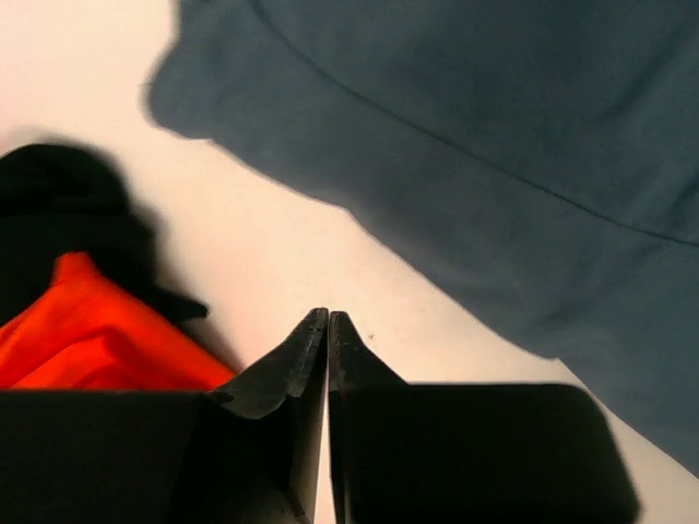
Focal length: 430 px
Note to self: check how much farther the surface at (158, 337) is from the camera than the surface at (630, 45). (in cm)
13.4 cm
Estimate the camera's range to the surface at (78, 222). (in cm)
24.1 cm
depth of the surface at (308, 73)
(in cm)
18.4 cm
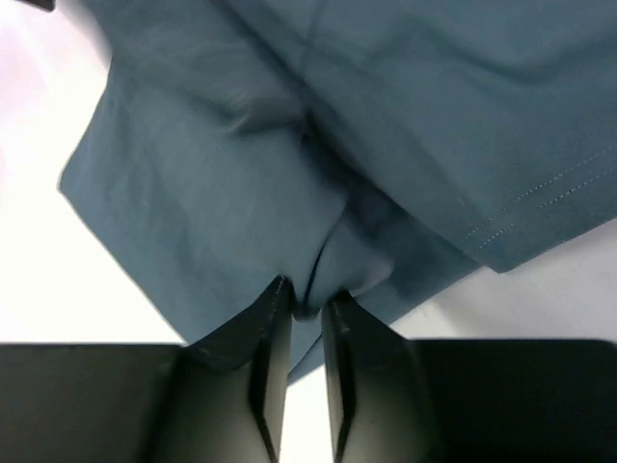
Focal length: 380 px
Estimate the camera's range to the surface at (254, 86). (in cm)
15.5 cm
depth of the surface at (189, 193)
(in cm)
18.6 cm
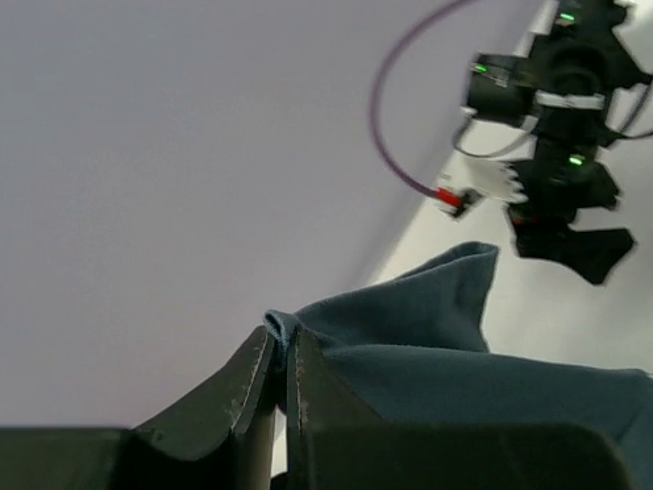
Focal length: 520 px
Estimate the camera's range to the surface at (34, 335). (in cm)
57.8 cm
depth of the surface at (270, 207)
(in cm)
72.1 cm
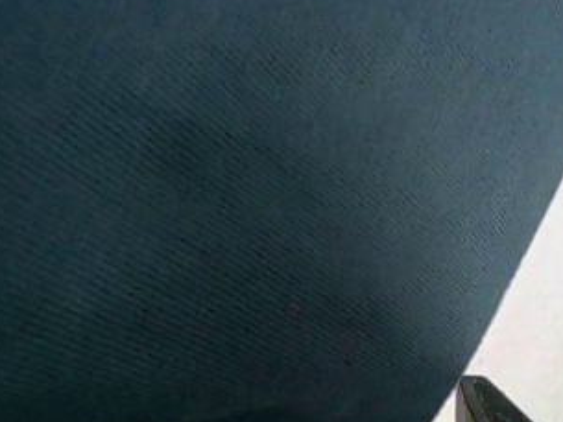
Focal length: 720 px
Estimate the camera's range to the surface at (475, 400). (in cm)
11.8 cm
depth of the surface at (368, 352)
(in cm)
10.3 cm
